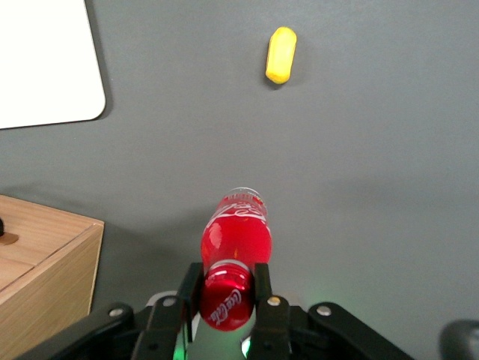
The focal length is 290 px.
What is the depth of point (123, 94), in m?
0.491
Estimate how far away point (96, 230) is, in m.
0.519
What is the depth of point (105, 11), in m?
0.458
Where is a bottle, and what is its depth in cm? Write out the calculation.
Position in the image: (236, 235)
Edges: (202, 259), (268, 259)
Size in pixels = 268 − 202 = 66 px
Physical size ≈ 4.2 cm
Distance = focal length × physical size / size in pixels = 290 × 4.2 / 66 = 18.5 cm
